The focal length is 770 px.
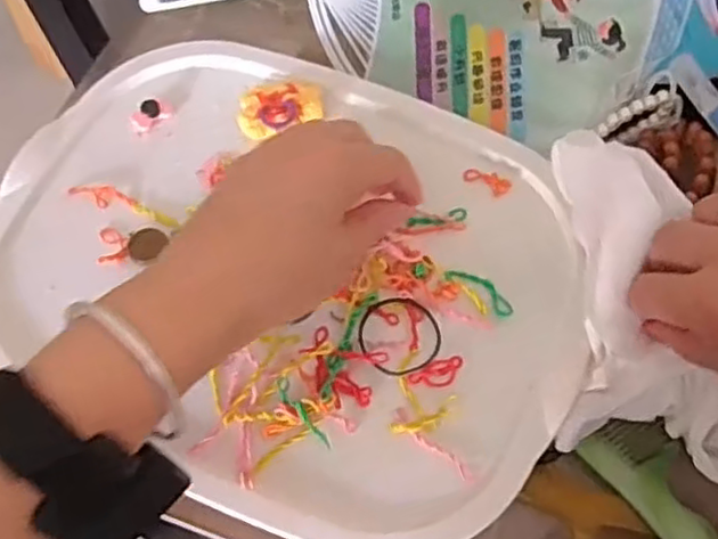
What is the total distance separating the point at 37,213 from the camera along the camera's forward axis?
41.9 cm

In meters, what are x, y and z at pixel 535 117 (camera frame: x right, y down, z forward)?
(0.100, -0.086, 0.437)

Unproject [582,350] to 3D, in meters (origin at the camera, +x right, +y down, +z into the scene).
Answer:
(0.110, 0.040, 0.373)

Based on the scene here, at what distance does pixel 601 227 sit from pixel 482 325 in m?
0.076

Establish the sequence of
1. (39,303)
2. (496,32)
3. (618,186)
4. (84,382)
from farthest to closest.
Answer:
(496,32)
(39,303)
(618,186)
(84,382)

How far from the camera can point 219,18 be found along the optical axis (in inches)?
20.41

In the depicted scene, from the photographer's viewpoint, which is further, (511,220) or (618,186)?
(511,220)

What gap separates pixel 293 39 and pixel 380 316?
0.712ft

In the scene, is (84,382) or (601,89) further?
(601,89)

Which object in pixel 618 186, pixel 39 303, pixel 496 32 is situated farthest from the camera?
pixel 496 32

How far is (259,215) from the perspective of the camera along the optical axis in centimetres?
29.7

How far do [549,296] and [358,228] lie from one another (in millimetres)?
114

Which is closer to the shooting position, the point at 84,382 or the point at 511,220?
the point at 84,382

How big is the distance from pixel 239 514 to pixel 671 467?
0.212 m

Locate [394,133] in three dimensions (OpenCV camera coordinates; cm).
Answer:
(2.0, -7.6, 43.3)

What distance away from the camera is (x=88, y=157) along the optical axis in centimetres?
43.6

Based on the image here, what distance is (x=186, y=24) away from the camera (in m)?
0.515

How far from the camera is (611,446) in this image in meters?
0.376

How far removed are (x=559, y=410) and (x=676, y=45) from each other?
0.211 meters

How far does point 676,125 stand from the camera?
0.418 m

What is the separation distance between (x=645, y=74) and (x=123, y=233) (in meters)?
0.297

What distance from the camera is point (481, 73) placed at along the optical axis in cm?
44.9

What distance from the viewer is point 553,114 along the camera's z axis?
43.3cm
